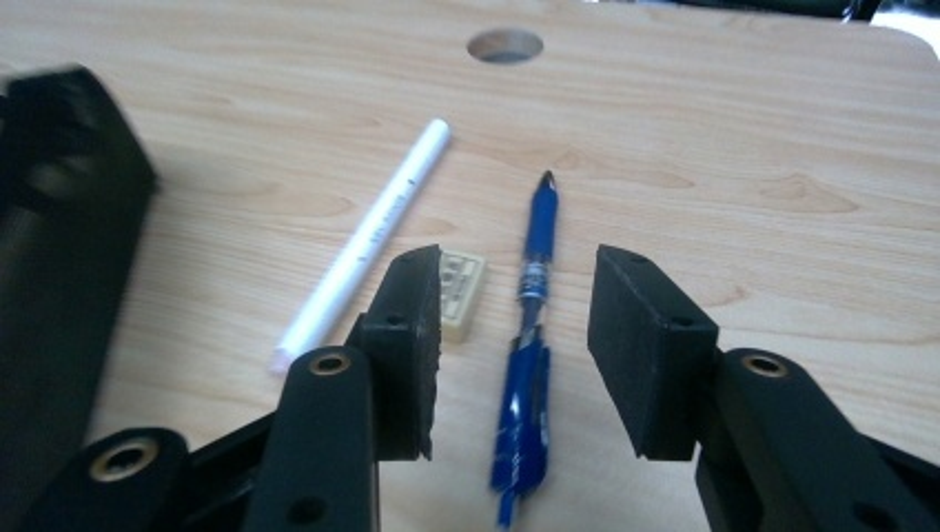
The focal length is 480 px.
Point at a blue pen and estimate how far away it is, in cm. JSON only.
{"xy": [519, 459], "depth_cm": 13.7}
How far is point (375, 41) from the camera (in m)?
0.32
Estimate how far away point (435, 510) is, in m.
0.14
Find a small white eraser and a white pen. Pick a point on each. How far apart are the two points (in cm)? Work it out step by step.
Small white eraser: pixel (462, 264), depth ≈ 17.9 cm
White pen: pixel (324, 307), depth ≈ 17.4 cm
Difference in the image plane ≈ 5.2 cm
Depth difference = 17.9 - 17.4 = 0.5 cm
Distance = √(difference in the image plane² + depth difference²) = √(5.2² + 0.5²) = 5.2 cm
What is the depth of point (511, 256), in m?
0.20
